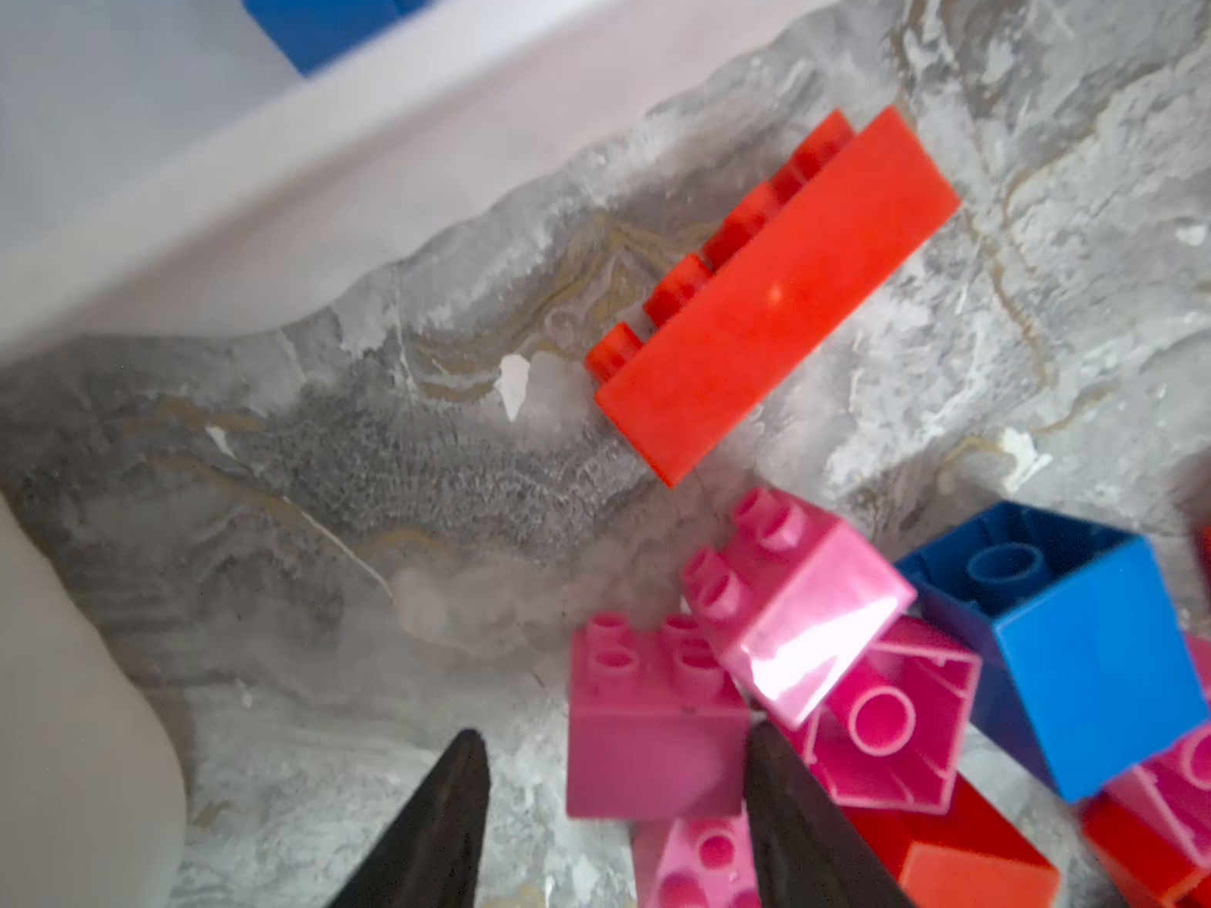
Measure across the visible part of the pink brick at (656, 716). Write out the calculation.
Physical size ≈ 3.2 cm
Opposite edges: (568, 714), (751, 719)
Size in the image = √((751 − 568)² + (719 − 714)²) = 183 px
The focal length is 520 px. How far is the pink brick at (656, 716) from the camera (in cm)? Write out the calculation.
Distance = focal length × physical size ÷ size in the image = 520 × 3.2 ÷ 183 = 9.1 cm
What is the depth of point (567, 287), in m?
0.110
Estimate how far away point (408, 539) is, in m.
0.114
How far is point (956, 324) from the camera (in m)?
0.117
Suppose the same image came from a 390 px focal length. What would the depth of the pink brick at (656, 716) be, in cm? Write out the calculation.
Distance = focal length × physical size ÷ size in the image = 390 × 3.2 ÷ 183 = 6.8 cm
